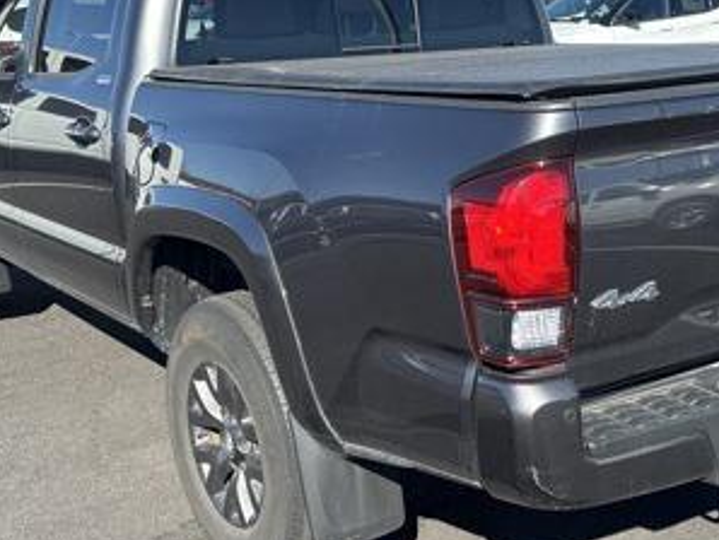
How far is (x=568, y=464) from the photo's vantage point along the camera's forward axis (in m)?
2.42

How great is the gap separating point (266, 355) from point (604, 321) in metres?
1.06

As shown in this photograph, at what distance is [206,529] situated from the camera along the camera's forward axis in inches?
145

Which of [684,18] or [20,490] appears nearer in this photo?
[20,490]

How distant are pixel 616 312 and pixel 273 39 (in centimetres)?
214

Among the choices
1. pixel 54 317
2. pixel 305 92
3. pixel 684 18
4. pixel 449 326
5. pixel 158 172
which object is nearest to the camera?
pixel 449 326

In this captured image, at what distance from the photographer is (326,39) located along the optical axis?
4.34 m

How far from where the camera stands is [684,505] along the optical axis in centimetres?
383

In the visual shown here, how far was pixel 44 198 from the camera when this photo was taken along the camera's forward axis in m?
4.63

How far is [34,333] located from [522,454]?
4.44m

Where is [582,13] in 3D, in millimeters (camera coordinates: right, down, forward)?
(3243, -3737, 16532)

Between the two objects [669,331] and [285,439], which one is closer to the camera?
[669,331]

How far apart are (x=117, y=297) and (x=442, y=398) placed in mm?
1966

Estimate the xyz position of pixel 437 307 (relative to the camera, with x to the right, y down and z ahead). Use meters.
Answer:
(0.17, 0.08, 2.50)

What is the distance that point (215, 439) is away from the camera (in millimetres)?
3632

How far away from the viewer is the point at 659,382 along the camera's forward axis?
105 inches

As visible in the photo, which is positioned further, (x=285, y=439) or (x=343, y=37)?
(x=343, y=37)

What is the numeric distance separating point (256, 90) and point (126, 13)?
106 centimetres

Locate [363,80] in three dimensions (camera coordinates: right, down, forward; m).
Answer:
(0.01, -0.46, 2.83)

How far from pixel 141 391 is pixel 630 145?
336 centimetres

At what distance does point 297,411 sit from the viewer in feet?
10.0

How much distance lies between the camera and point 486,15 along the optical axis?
4881 millimetres

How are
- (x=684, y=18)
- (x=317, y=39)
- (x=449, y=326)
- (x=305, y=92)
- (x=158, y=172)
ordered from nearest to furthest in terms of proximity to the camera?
1. (x=449, y=326)
2. (x=305, y=92)
3. (x=158, y=172)
4. (x=317, y=39)
5. (x=684, y=18)
